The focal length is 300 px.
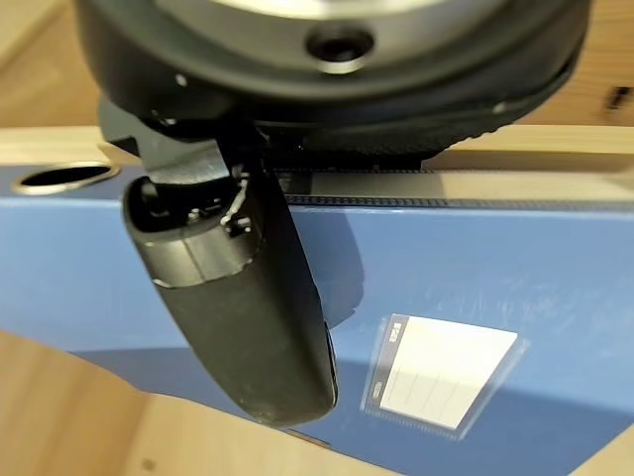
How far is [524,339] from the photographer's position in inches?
3.92

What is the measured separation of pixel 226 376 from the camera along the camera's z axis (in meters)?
0.070

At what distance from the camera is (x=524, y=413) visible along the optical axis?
12.9 centimetres

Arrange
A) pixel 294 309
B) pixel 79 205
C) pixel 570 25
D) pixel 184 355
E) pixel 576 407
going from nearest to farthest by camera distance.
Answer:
1. pixel 570 25
2. pixel 294 309
3. pixel 79 205
4. pixel 576 407
5. pixel 184 355

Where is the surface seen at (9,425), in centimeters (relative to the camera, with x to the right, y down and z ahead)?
(-25.4, 14.8, 24.2)

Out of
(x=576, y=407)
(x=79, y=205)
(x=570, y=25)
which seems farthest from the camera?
(x=576, y=407)

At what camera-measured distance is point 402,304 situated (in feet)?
0.312

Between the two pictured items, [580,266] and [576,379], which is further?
[576,379]

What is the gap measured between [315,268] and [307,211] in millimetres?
19

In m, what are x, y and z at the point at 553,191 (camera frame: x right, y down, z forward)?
(0.059, -0.014, 0.074)

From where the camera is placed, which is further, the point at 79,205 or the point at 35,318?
the point at 35,318

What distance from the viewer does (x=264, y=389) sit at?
0.073m

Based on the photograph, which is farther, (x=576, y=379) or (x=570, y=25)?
(x=576, y=379)

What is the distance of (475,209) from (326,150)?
0.039m

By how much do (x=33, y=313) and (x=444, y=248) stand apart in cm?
18.1

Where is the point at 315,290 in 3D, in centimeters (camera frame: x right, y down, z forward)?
(0.0, 1.2, 8.3)

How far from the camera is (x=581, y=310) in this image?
90 millimetres

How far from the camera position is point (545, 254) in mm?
77

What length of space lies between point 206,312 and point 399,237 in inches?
2.00

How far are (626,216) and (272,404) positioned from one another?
0.095m

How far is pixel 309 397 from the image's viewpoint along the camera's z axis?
77 mm

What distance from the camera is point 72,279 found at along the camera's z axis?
12.1 cm
